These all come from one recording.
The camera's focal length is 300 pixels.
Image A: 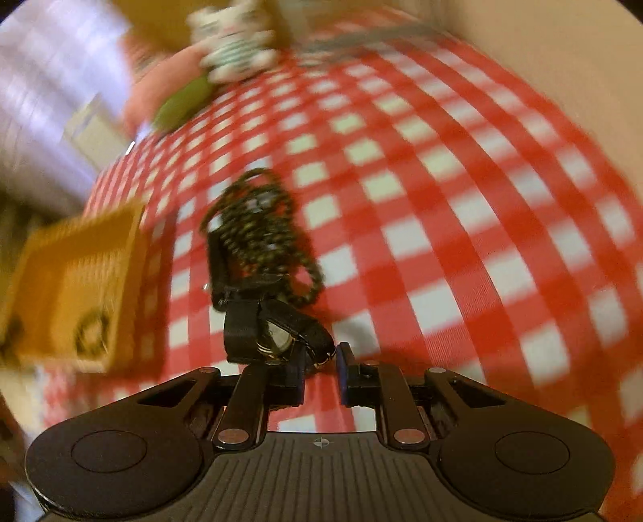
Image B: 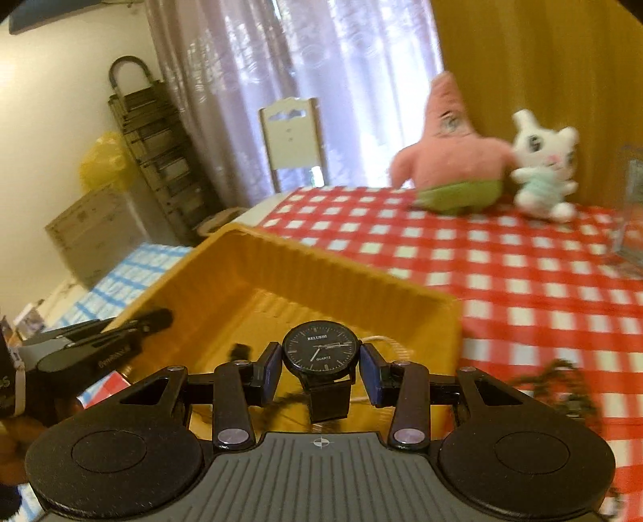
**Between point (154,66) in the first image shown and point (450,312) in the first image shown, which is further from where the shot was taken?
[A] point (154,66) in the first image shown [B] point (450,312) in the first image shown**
A

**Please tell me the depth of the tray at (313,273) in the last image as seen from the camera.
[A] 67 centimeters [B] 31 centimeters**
B

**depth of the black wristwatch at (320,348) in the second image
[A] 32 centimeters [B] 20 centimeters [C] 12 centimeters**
C

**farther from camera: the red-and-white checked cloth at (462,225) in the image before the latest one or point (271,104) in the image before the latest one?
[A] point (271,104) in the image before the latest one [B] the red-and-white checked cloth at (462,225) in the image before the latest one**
A

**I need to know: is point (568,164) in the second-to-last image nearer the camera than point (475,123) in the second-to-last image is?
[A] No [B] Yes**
B

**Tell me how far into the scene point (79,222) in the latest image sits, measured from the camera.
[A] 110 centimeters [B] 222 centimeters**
A

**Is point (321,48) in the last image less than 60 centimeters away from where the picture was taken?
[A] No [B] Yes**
A

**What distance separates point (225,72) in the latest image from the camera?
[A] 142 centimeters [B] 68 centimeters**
A

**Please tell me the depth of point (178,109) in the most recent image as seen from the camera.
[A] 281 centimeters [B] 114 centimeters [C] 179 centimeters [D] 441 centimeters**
C

